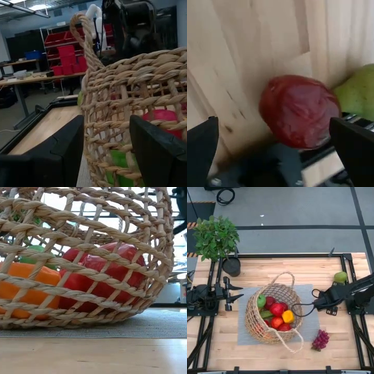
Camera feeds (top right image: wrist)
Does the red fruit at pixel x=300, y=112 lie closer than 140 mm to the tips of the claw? Yes.
